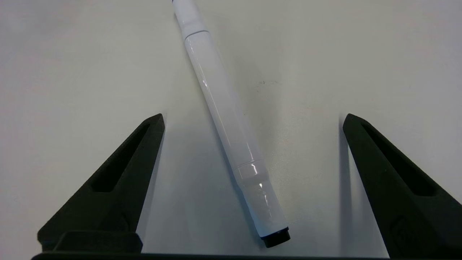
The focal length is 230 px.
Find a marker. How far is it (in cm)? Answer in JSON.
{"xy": [243, 151], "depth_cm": 11.9}
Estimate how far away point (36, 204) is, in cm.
11.9
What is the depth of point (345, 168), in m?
0.130
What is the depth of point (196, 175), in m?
0.128
